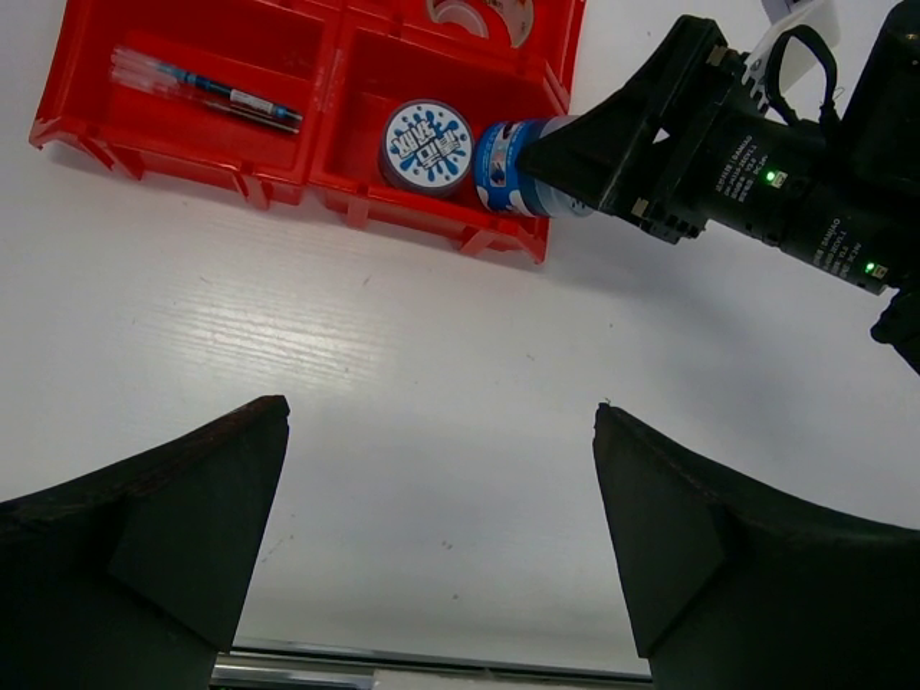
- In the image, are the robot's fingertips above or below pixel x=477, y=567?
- In the image, the robot's fingertips are above pixel x=477, y=567.
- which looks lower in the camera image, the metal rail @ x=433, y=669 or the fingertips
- In the camera image, the metal rail @ x=433, y=669 appears lower than the fingertips.
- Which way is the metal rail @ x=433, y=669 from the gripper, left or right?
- Should be left.
